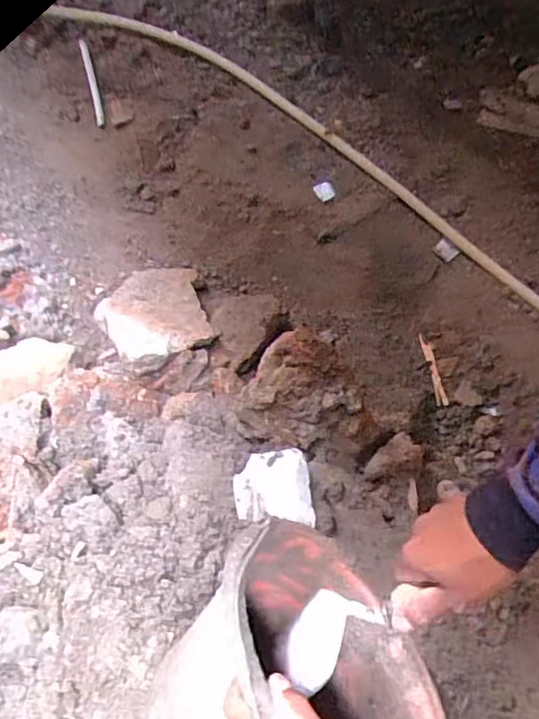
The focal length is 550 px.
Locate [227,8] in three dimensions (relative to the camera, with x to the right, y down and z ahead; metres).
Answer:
(-0.112, -0.947, 1.477)

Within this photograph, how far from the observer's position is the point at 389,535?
2.445ft

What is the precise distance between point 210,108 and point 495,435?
962 millimetres

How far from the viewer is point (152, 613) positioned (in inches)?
21.82

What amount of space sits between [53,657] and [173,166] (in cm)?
104.6

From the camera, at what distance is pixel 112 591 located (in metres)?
0.595

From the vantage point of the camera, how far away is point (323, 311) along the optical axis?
1.118m

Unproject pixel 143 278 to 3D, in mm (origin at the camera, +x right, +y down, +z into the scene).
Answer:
(-257, -164, 1110)

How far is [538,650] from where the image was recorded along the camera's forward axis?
2.505ft

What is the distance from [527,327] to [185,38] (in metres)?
1.052

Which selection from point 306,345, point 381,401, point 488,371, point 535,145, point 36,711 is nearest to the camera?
point 36,711

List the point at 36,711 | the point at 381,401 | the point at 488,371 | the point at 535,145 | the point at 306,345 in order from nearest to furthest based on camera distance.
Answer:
the point at 36,711 < the point at 306,345 < the point at 381,401 < the point at 488,371 < the point at 535,145

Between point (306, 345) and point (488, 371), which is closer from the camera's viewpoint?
point (306, 345)

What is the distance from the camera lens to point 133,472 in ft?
2.341

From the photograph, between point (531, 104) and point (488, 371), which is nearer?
point (488, 371)

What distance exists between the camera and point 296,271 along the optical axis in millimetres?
1162

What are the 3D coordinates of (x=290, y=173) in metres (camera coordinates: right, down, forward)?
(0.046, -0.414, 1.220)

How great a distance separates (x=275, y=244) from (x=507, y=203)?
19.77 inches

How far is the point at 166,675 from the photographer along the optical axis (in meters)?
0.452

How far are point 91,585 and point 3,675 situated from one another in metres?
0.125

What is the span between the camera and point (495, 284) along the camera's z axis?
3.583 ft

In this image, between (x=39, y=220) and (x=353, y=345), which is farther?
(x=39, y=220)

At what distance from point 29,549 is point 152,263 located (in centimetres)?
68.6
